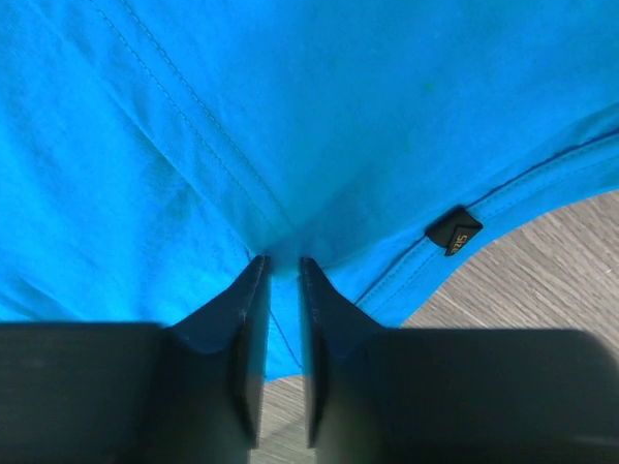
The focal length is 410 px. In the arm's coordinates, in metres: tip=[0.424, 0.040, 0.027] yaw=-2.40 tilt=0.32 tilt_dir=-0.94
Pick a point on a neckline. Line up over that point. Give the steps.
Neckline: pixel (536, 180)
Going straight down, the gripper lands at: (282, 258)
Gap right in the picture: about 0.086 m
Gap up in the picture: about 0.034 m
Picture right, in the arm's axes = (cos(yaw), sin(yaw)) = (cos(-2.40), sin(-2.40)) = (-0.737, -0.675)
Picture up, in the arm's axes = (-sin(yaw), cos(yaw)) = (0.675, -0.737)
Move = gap right * picture right + gap up * picture up = 0.086 * (-0.737, -0.675) + 0.034 * (0.675, -0.737) = (-0.040, -0.083) m
Target = tip + move = (0.424, 0.040) + (-0.040, -0.083) = (0.384, -0.043) m
Length of the move = sqrt((-0.040)^2 + (-0.083)^2) = 0.092 m
Lined up before the move (within 0.02 m)? 0.092 >= 0.02, so no
